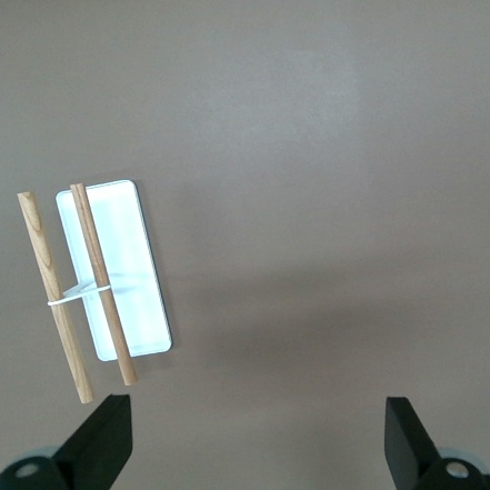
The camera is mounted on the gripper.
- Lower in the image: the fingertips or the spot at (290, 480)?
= the spot at (290, 480)
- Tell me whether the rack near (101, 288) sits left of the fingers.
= yes
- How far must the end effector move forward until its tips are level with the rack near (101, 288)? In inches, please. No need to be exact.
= 13
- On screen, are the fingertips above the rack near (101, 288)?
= no
